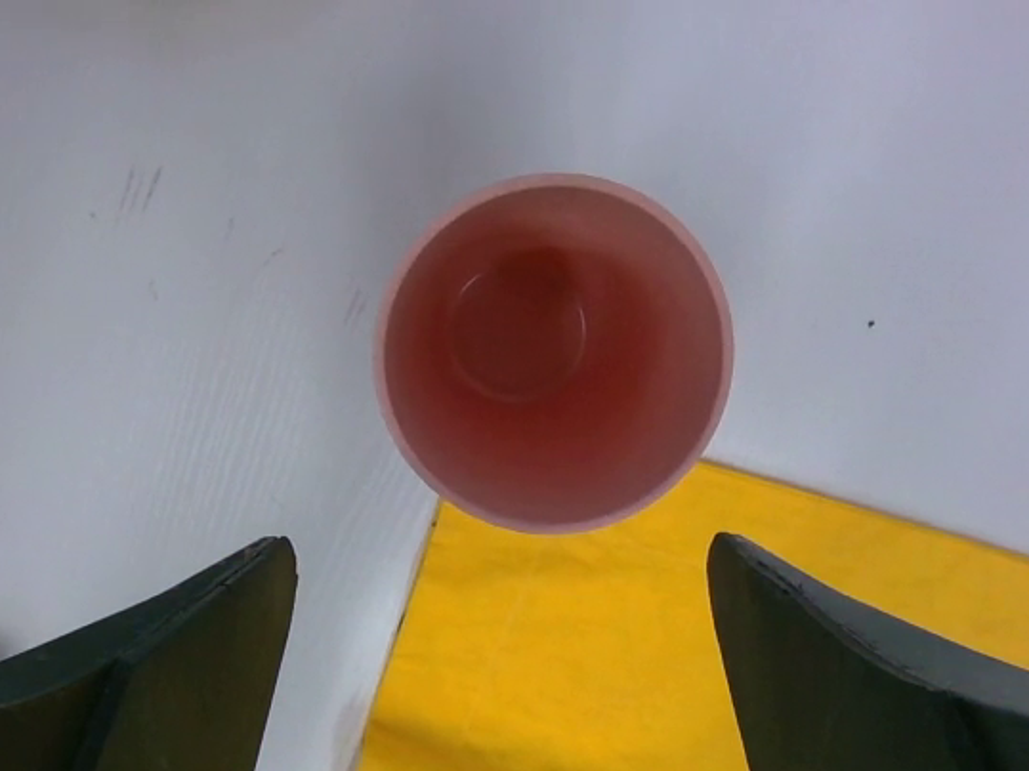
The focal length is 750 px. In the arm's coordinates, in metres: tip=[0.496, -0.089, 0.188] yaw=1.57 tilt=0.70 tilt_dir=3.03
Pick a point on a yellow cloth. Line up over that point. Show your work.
Yellow cloth: at (554, 754)
Spot straight below the gripper: (487, 510)
Gap right in the image ~ 0.038 m
Gap up in the image ~ -0.148 m
Image right, in the arm's axes = (cos(yaw), sin(yaw)) = (cos(1.57), sin(1.57)) = (0.001, 1.000)
Image up, in the arm's axes = (-sin(yaw), cos(yaw)) = (-1.000, 0.001)
Move = gap right * image right + gap up * image up = 0.038 * (0.001, 1.000) + (-0.148) * (-1.000, 0.001) = (0.148, 0.038) m
Target = tip + move = (0.496, -0.089) + (0.148, 0.038) = (0.644, -0.051) m
Distance to move = sqrt(0.148**2 + 0.038**2) = 0.153 m
Lined up before moving (within 0.02 m)? 0.153 >= 0.02, so no
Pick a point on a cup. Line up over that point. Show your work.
Cup: at (554, 348)
Spot straight below the gripper: (487, 510)
Gap right in the image ~ 0.035 m
Gap up in the image ~ 0.037 m
Image right, in the arm's axes = (cos(yaw), sin(yaw)) = (cos(1.57), sin(1.57)) = (0.001, 1.000)
Image up, in the arm's axes = (-sin(yaw), cos(yaw)) = (-1.000, 0.001)
Move = gap right * image right + gap up * image up = 0.035 * (0.001, 1.000) + 0.037 * (-1.000, 0.001) = (-0.037, 0.035) m
Target = tip + move = (0.496, -0.089) + (-0.037, 0.035) = (0.459, -0.054) m
Distance to move = sqrt((-0.037)**2 + 0.035**2) = 0.051 m
Lined up before moving (within 0.02 m)? 0.051 >= 0.02, so no
